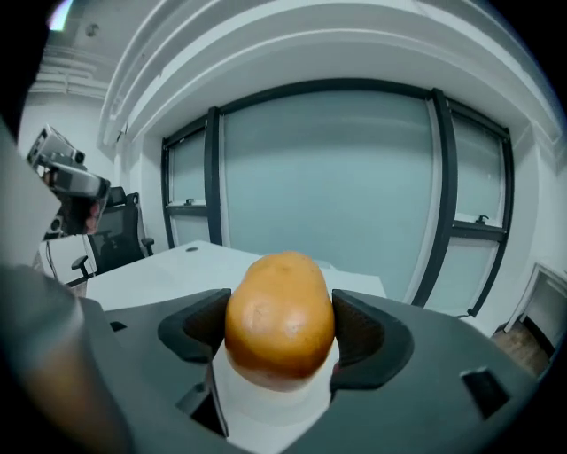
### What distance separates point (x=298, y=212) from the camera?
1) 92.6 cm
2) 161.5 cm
1)

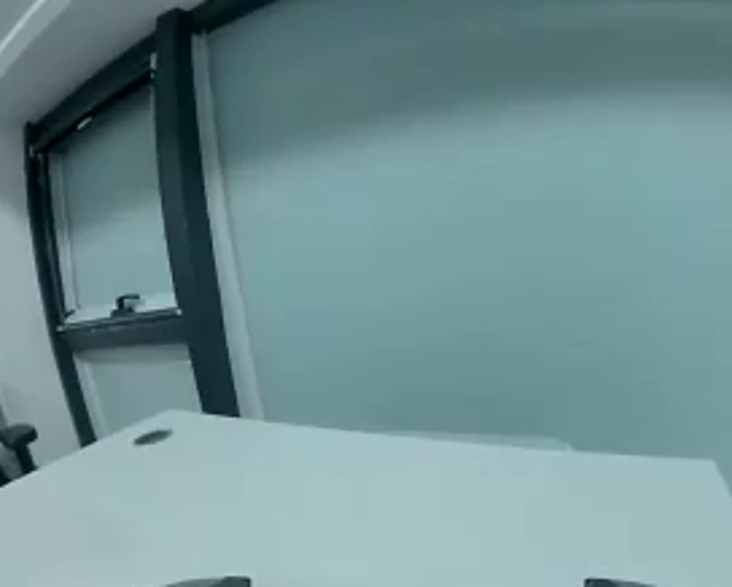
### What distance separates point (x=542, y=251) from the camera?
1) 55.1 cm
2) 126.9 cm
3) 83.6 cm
3)

